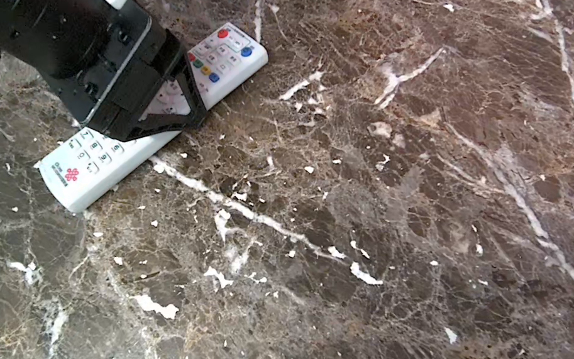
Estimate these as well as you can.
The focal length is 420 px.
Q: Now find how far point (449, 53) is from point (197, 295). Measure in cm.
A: About 25.2 cm
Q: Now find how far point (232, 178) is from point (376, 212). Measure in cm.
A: About 10.3 cm
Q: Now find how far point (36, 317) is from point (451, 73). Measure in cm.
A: About 33.6 cm
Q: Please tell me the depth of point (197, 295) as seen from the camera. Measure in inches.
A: About 10.5 in
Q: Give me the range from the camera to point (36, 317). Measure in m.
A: About 0.269 m
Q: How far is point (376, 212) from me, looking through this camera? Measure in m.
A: About 0.284 m
